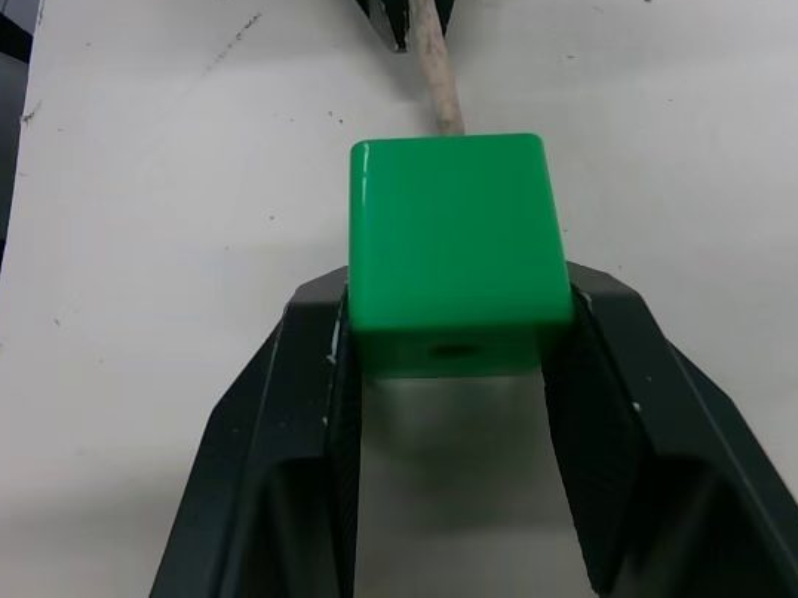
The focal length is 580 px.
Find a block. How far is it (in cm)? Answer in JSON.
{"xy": [460, 293], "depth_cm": 7.1}
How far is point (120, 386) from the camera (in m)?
0.096
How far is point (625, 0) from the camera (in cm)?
12.6
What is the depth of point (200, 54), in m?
0.123
